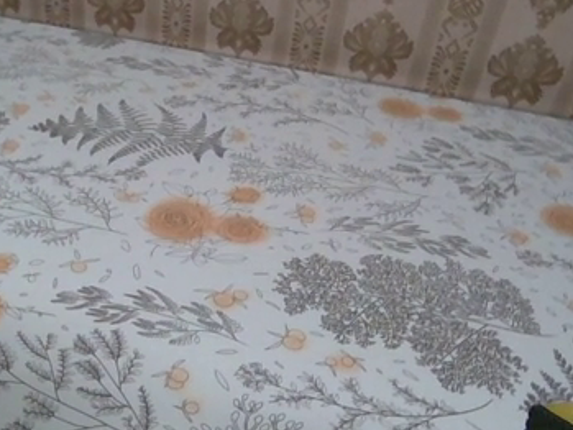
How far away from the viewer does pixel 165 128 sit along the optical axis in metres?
0.518

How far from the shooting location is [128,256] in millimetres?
390

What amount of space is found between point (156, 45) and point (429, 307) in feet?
1.318

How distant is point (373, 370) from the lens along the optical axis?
0.351 m

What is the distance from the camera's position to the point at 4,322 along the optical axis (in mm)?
334

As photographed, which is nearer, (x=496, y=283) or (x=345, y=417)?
(x=345, y=417)

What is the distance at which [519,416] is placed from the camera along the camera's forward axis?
13.50 inches

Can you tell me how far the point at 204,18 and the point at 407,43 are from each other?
0.689ft

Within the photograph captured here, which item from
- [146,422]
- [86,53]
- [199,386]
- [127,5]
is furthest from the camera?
[127,5]

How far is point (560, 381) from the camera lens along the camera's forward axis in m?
0.366

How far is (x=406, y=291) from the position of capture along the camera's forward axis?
0.405 metres

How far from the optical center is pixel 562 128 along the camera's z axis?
611mm

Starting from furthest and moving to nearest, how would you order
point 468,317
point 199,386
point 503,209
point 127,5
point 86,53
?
point 127,5 > point 86,53 > point 503,209 > point 468,317 > point 199,386

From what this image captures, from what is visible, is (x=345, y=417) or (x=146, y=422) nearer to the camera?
(x=146, y=422)

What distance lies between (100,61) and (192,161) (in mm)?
191

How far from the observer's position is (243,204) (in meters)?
0.450

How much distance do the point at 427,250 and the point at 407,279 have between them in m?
0.036

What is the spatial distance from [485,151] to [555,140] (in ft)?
0.257

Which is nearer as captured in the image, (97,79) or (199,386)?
(199,386)

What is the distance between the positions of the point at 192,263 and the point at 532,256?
0.749 ft

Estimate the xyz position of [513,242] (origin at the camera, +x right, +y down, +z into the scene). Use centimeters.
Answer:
(15.4, 1.8, 46.2)

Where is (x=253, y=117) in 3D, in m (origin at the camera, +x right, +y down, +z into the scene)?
(-0.029, -0.084, 0.553)

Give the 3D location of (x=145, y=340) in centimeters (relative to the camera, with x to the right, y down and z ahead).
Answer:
(-7.6, 6.7, 34.0)
